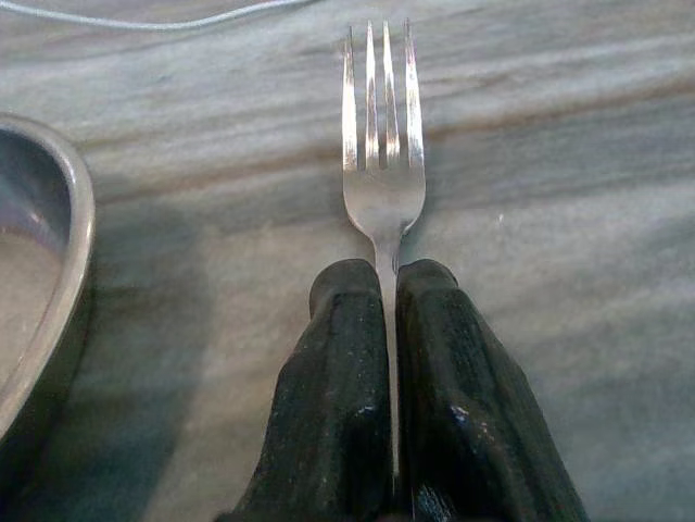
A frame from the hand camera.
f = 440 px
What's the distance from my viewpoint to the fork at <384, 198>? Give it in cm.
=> about 13.1 cm
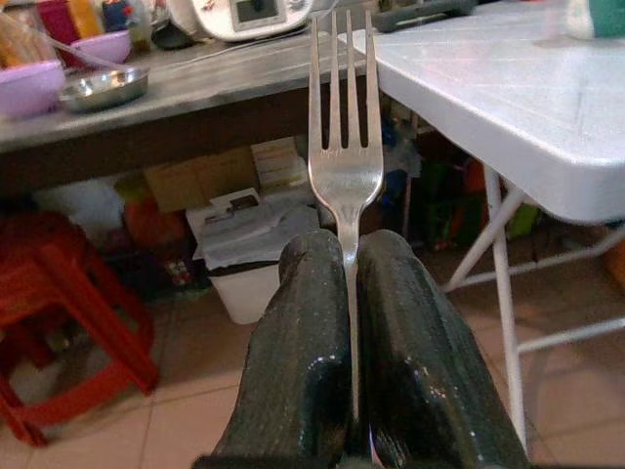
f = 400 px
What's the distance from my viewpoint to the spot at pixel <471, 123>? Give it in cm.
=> about 36.0 cm
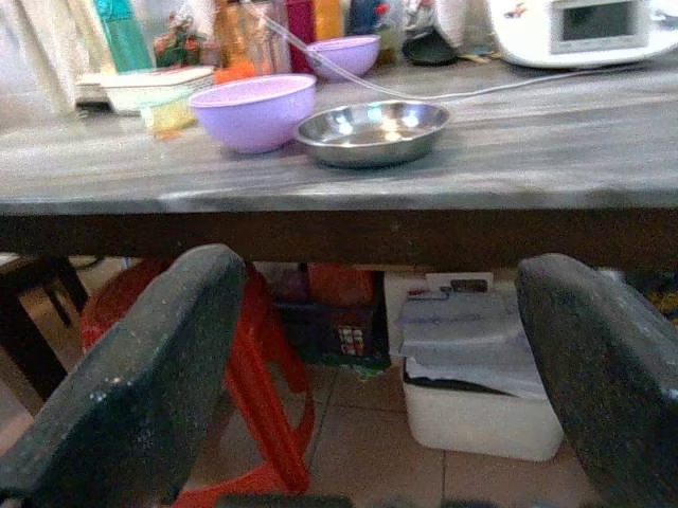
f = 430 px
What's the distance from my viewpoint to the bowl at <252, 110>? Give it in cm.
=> about 42.6 cm
